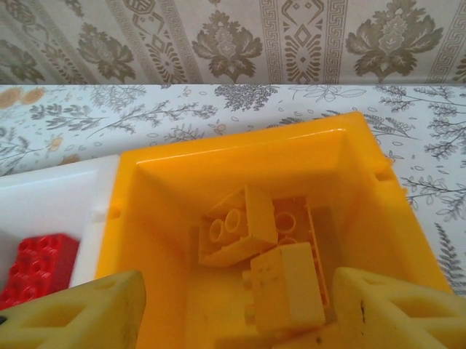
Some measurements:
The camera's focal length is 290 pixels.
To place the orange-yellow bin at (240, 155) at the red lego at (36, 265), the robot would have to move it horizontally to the left in the image.
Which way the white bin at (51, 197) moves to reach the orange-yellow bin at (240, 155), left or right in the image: right.
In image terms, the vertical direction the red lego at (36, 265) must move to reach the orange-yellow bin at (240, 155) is up.
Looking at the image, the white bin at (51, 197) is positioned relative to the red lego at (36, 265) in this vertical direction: up.
